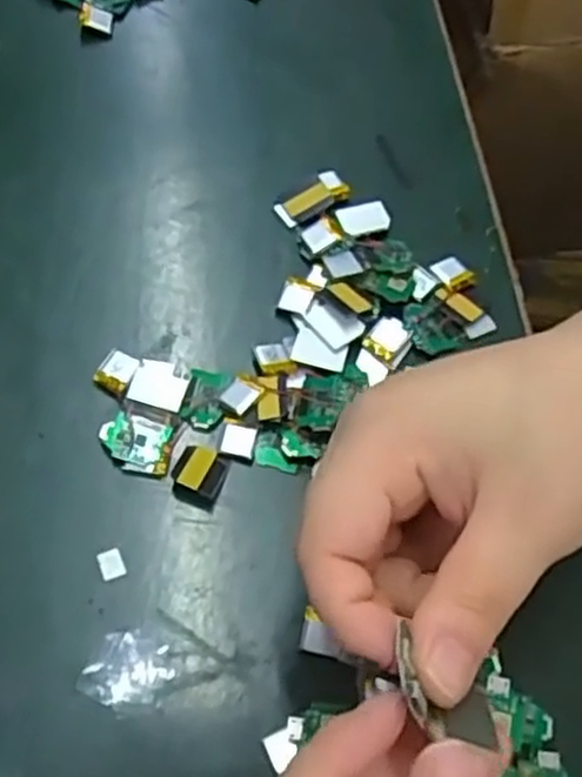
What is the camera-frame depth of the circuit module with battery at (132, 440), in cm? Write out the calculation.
Edges: (98, 435), (171, 451)
Real size across the line of sight ≈ 2.9 cm
Apparent size = √((171 - 98)² + (451 - 435)²) = 75 px
Focal length ≈ 870 px
Depth = focal length × real size / apparent size = 870 × 2.9 / 75 = 33.6 cm
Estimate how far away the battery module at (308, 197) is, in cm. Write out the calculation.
Edges: (279, 219), (342, 180)
Real size across the line of sight ≈ 3.4 cm
Apparent size = √((342 - 279)² + (219 - 180)²) = 74 px
Depth = focal length × real size / apparent size = 870 × 3.4 / 74 = 40.0 cm
